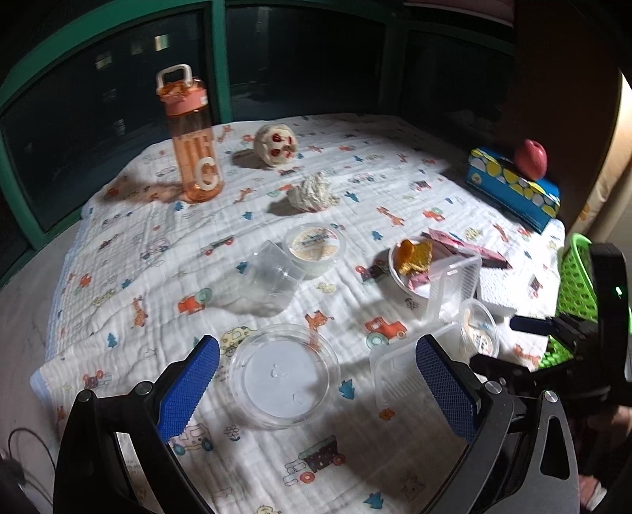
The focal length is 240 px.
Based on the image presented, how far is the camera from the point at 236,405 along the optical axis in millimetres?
182

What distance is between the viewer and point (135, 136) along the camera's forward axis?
15.64 inches

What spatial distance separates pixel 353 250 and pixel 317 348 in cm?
13.8

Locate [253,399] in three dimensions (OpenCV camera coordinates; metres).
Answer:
(-0.054, 0.115, 0.187)

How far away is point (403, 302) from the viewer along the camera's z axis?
0.837 ft

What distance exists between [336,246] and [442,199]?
277mm

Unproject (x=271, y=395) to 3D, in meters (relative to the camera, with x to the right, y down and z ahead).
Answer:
(-0.038, 0.111, 0.190)

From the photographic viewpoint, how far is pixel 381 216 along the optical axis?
0.36m

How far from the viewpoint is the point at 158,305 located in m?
0.24

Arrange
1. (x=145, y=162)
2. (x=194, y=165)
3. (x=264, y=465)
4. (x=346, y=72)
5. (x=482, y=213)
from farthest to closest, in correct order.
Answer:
(x=346, y=72), (x=145, y=162), (x=482, y=213), (x=194, y=165), (x=264, y=465)

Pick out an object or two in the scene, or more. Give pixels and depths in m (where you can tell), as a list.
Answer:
- red apple (531, 157)
- round red-spotted toy (276, 144): 0.410 m
- orange water bottle (194, 134)
- clear round lid (284, 375)
- blue tissue box (513, 189): 0.352 m
- printed white cloth (118, 245): 0.310 m

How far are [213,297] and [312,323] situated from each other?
11.4 cm

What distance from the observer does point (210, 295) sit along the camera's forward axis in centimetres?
25.8

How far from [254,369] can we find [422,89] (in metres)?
0.97

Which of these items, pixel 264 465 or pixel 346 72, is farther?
pixel 346 72

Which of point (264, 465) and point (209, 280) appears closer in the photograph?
point (264, 465)

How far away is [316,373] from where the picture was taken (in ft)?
0.67

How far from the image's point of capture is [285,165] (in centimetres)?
46.1
